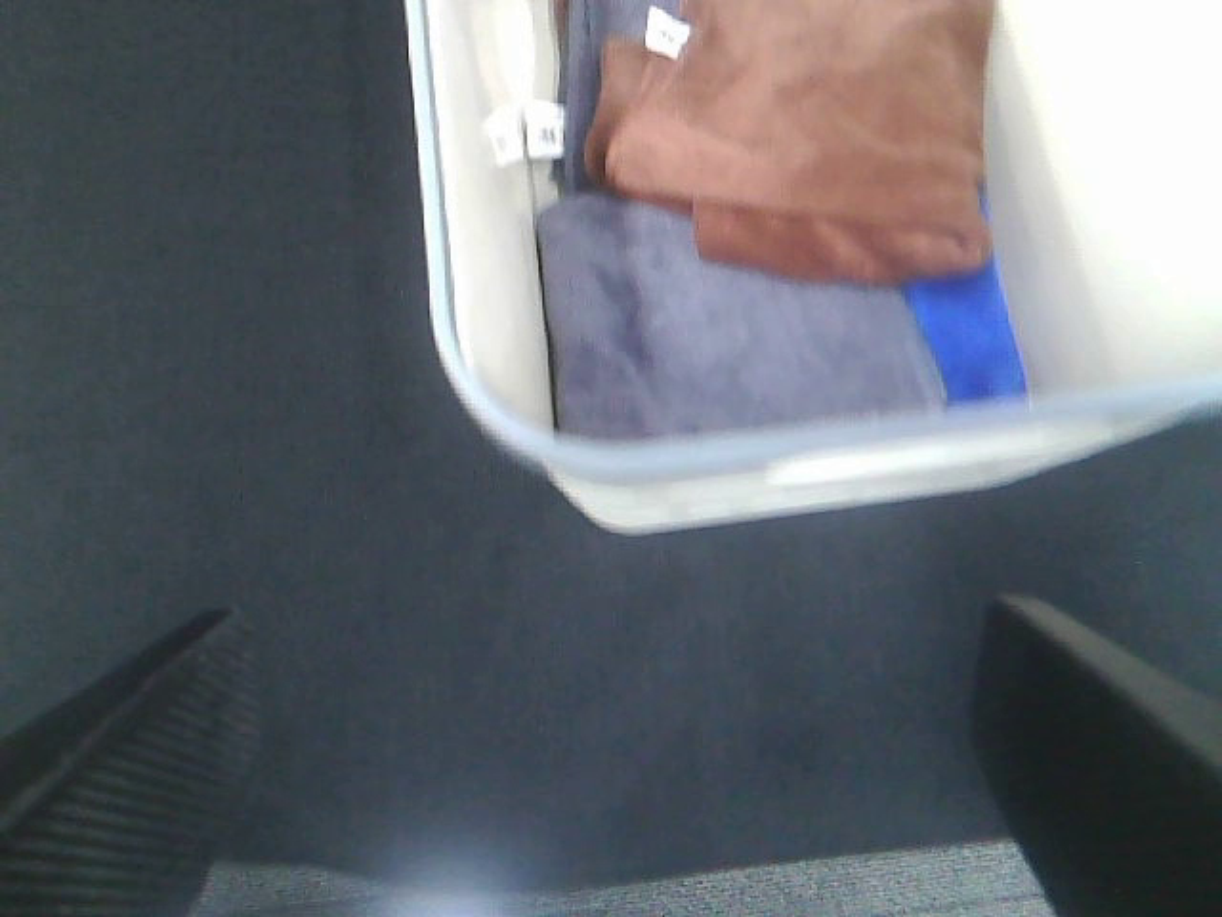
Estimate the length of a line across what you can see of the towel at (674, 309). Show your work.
True size ≈ 15.2 cm
Opposite edges: (549, 322), (896, 288)
Size in the image = √((896 - 549)² + (322 - 288)²) = 349 px
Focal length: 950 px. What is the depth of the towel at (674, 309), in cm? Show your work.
Distance from the camera = focal length × true size / size in the image = 950 × 15.2 / 349 = 41.4 cm
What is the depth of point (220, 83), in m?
0.517
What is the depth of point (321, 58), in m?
0.519
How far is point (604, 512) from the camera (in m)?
0.402
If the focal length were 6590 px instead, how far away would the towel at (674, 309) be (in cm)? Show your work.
Distance from the camera = focal length × true size / size in the image = 6590 × 15.2 / 349 = 287.0 cm
